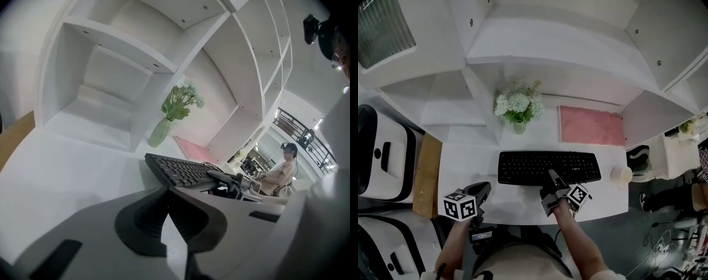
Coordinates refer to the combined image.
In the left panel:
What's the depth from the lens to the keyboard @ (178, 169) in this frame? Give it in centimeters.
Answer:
22.2 centimeters.
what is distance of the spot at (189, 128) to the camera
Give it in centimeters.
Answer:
61.8 centimeters.
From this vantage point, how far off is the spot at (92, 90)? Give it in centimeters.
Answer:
25.8 centimeters.
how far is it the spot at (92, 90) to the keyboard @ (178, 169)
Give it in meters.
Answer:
0.435 meters.
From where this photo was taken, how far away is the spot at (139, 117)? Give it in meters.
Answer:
0.266 meters.
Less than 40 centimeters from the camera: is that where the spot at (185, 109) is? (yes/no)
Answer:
Yes.
